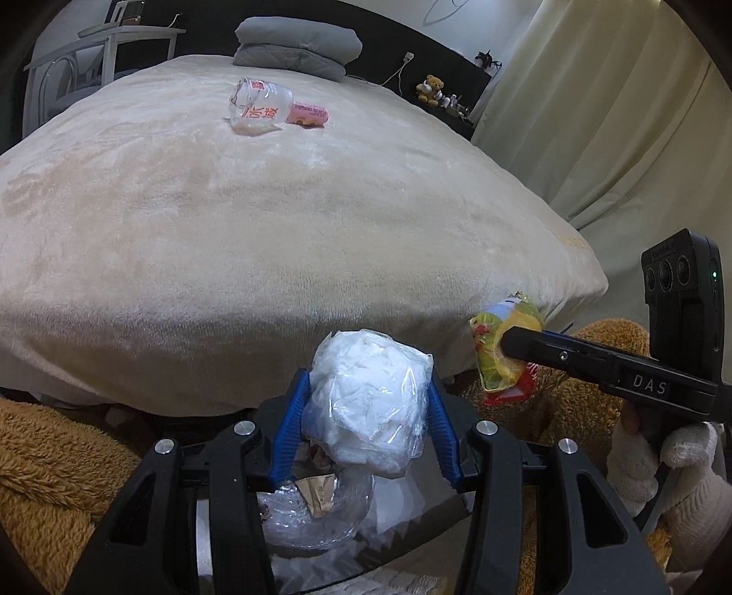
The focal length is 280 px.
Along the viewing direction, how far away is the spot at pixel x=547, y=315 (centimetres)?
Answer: Around 41.1 cm.
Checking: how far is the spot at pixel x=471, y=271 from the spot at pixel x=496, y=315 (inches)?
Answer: Close to 5.6 in.
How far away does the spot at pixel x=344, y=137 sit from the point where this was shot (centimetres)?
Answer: Around 38.0 cm.
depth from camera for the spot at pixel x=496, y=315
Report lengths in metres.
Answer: The spot at pixel x=496, y=315 sits about 0.165 m away.
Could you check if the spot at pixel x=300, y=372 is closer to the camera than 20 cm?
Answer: yes
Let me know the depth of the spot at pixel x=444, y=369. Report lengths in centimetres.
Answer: Looks like 36.1 cm.
